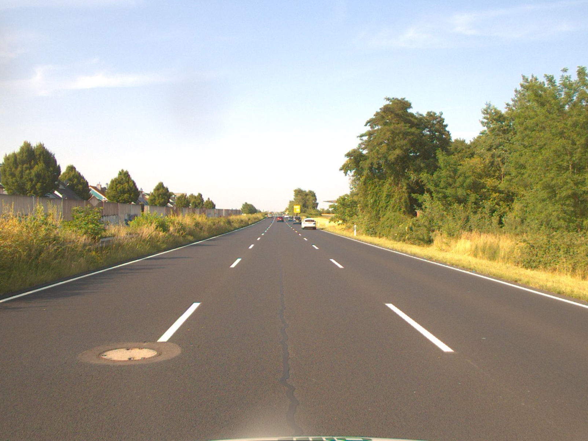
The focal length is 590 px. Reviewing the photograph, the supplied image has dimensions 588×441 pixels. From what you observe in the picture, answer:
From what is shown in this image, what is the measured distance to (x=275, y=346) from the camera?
716 cm

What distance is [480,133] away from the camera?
2057 inches

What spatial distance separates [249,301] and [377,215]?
4486 cm

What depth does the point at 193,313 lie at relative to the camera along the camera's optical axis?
959 centimetres

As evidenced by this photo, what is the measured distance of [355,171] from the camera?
5537 centimetres

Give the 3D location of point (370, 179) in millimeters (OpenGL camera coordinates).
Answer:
(7022, 3616, -54743)

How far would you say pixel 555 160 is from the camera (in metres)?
30.9

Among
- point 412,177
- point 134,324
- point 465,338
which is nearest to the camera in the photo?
point 465,338

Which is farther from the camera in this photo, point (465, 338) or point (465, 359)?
point (465, 338)

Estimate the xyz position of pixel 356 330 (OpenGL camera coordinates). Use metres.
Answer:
(0.87, -1.46, -8.31)

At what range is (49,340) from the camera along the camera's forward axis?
293 inches

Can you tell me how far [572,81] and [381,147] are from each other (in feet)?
79.2

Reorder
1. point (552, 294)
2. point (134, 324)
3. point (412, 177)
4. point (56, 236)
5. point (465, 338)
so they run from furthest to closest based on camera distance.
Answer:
point (412, 177)
point (56, 236)
point (552, 294)
point (134, 324)
point (465, 338)

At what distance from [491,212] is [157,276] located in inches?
1405

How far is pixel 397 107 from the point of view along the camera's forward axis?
168ft

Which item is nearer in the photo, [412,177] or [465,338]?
[465,338]

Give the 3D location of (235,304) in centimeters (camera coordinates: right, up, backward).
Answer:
(-105, -143, -1063)

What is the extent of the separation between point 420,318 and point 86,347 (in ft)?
16.3

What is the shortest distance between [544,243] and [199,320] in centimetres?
1977

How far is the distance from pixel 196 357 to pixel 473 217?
3722 centimetres

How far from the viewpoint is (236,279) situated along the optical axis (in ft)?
47.9

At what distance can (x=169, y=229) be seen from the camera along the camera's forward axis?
31489 millimetres

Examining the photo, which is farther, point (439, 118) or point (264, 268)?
point (439, 118)
